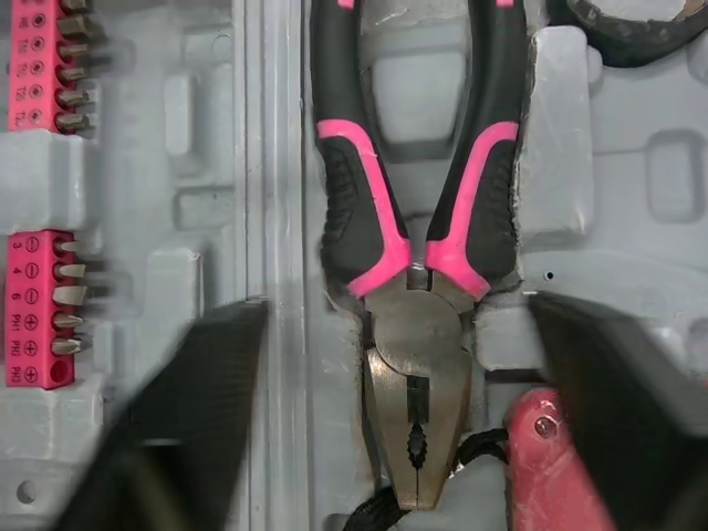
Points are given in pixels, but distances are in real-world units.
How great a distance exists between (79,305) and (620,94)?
0.568 feet

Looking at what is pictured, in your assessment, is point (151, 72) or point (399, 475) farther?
point (151, 72)

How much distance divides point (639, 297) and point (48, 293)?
16.9 cm

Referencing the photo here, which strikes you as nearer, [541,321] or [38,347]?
[541,321]

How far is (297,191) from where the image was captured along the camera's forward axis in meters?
0.126

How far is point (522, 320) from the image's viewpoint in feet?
0.379

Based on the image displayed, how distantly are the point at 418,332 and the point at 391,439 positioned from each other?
0.086 feet

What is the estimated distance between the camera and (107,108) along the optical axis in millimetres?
143

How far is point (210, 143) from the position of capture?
0.441 feet

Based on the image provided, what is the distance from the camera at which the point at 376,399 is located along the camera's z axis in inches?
4.07

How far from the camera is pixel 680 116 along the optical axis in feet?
0.383

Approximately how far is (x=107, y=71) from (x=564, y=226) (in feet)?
0.498

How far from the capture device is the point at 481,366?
116mm

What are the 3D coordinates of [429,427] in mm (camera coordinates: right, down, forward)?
(17, 38, 102)

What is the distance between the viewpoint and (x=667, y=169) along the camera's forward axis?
117 mm

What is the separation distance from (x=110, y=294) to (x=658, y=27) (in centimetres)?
17.5

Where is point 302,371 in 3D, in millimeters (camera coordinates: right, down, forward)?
(-15, 30, 122)

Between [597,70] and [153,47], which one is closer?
[597,70]

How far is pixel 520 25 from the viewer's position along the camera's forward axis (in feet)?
0.360

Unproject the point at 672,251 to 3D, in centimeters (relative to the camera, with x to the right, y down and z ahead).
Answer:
(8.4, -0.4, 11.5)
